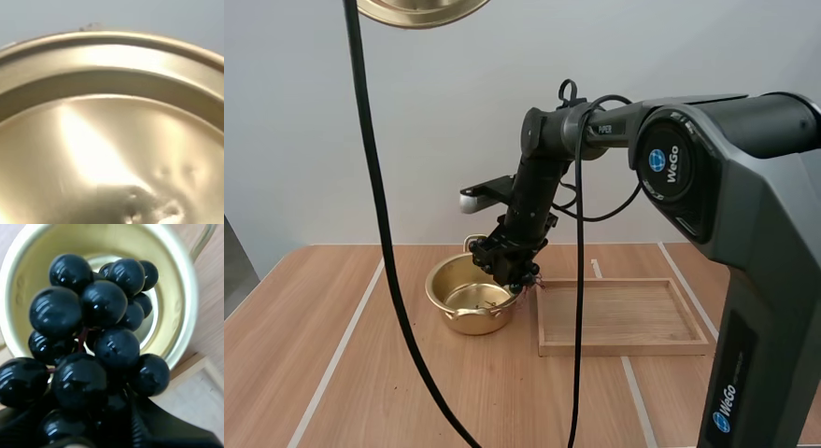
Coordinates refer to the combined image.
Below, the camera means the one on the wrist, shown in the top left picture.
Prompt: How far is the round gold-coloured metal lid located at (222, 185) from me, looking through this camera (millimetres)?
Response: 141mm

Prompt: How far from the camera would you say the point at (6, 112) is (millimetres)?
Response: 151mm

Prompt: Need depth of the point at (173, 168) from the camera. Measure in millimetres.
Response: 143mm

